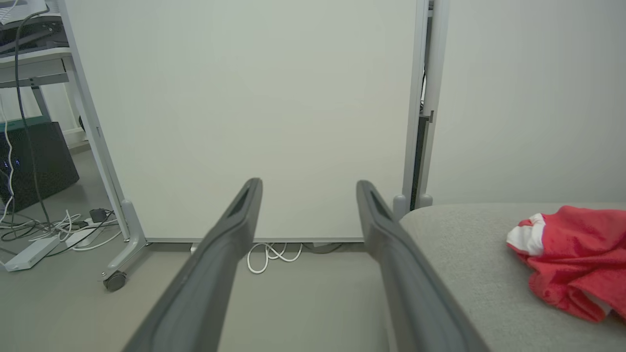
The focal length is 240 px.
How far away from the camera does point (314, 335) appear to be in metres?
0.609

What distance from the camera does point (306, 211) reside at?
819 mm

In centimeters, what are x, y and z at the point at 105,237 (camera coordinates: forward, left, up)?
(108.8, 95.2, -29.1)

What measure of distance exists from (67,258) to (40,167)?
114.2cm

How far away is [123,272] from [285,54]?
0.896 m

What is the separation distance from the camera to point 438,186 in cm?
74.8

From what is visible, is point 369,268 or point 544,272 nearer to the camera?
point 544,272

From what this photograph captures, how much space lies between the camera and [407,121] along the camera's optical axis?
68.2 cm

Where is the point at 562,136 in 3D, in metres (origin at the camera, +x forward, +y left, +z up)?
(0.652, -0.729, 0.111)

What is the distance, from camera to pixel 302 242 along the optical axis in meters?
0.946

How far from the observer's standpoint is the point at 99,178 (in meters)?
1.863

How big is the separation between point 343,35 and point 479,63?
1.185 feet

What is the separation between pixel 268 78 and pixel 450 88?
0.499 meters

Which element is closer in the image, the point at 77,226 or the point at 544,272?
the point at 544,272

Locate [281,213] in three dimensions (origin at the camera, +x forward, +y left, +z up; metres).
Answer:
(0.829, 0.099, -0.133)

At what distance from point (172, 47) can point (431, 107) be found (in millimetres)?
741

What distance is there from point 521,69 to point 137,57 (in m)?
1.057

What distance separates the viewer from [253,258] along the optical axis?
0.889 meters

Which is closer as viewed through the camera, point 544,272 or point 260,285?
point 544,272

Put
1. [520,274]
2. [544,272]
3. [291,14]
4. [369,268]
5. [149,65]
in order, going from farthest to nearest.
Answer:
[369,268] → [149,65] → [291,14] → [520,274] → [544,272]

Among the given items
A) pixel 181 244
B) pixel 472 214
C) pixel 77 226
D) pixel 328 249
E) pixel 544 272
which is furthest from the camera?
pixel 77 226

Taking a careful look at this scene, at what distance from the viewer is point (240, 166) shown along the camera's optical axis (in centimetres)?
77.4

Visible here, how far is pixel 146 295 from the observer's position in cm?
75.8
